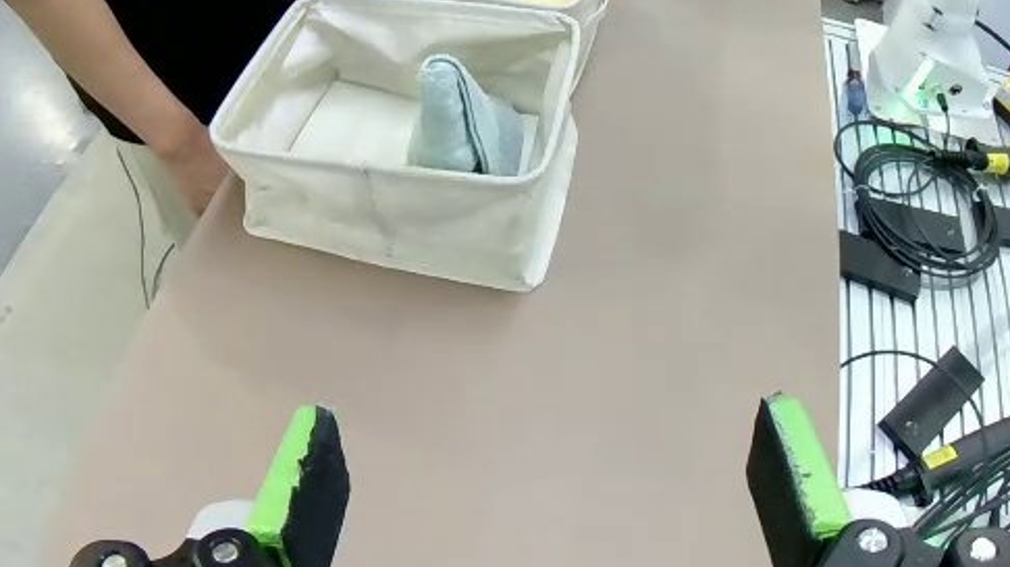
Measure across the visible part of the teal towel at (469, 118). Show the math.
Real size: about 6.8 cm
Endpoints: (463, 170), (474, 79)
Size in the image = sqrt((474 - 463)^2 + (170 - 79)^2) = 92 px
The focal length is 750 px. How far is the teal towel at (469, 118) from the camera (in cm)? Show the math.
Depth = focal length * real size / size in the image = 750 * 6.8 / 92 = 55.4 cm
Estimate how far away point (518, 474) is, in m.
0.538
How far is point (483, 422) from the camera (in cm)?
56.3
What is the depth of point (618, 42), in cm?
85.1
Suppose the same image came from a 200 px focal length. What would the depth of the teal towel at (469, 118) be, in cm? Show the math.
Depth = focal length * real size / size in the image = 200 * 6.8 / 92 = 14.8 cm
